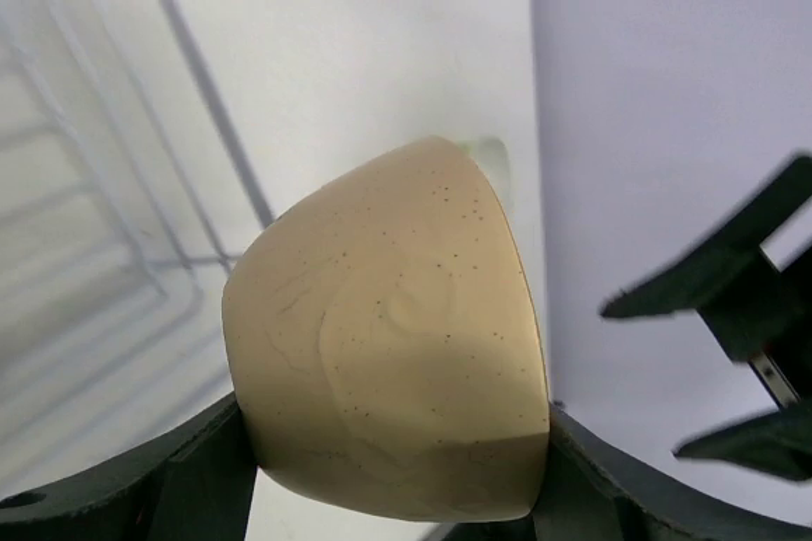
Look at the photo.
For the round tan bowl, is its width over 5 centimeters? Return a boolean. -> true
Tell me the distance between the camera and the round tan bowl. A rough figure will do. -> ~11 centimeters
